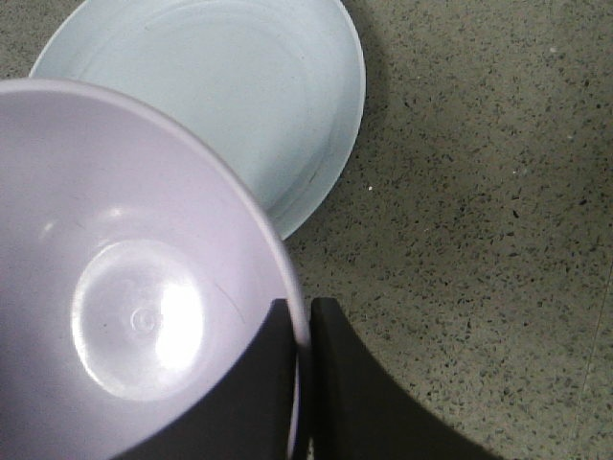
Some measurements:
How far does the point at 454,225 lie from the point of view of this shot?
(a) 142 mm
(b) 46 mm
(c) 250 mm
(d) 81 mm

c

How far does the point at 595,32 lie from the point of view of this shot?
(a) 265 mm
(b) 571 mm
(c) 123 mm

a

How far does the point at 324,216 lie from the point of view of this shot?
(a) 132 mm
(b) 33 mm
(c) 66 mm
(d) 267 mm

d

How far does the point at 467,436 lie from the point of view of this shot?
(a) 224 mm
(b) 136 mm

a

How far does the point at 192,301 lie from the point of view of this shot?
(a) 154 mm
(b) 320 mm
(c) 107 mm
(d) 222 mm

a

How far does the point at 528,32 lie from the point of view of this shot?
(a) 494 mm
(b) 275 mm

b

